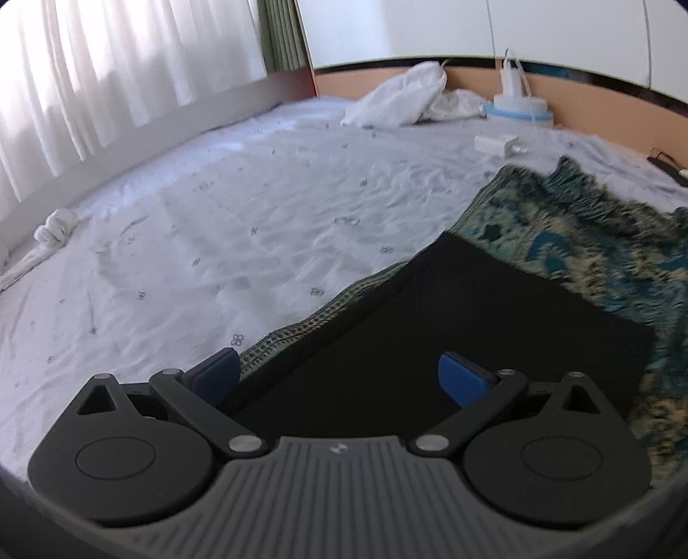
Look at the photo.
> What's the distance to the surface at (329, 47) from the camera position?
about 38.0 inches
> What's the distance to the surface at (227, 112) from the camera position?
about 45.1 inches
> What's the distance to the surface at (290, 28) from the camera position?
about 40.4 inches
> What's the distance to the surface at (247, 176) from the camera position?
about 22.0 inches
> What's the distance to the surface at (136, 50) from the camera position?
about 31.8 inches
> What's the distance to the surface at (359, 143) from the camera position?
about 21.3 inches
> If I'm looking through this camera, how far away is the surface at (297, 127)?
about 29.6 inches
